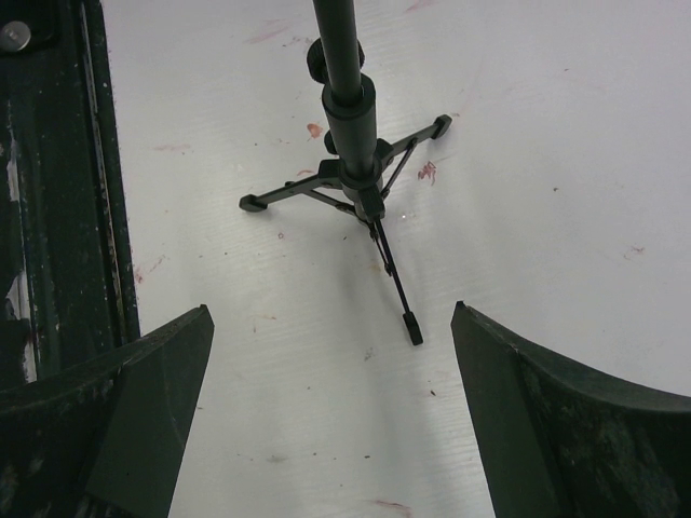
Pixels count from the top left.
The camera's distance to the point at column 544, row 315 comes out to 29 centimeters.
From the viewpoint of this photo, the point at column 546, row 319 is 29 centimeters away.
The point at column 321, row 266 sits 31 centimeters from the camera.
